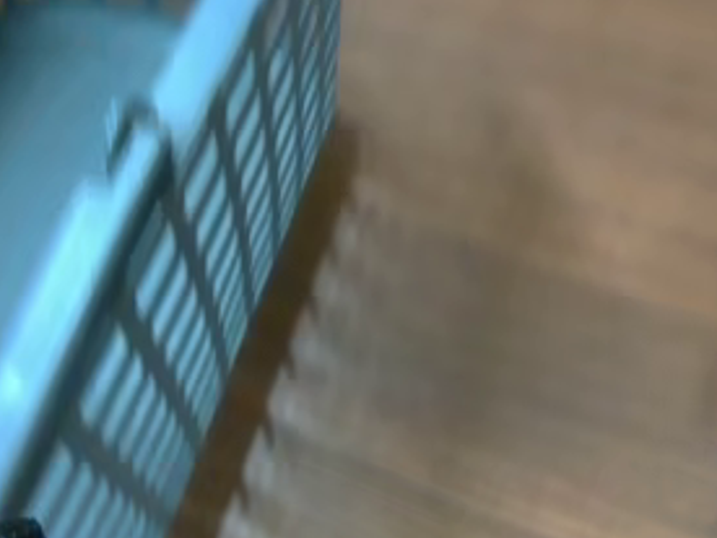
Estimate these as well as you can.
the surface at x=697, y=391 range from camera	18 in
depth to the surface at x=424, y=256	20 in
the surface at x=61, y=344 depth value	7 in
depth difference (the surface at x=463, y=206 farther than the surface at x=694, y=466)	3 in
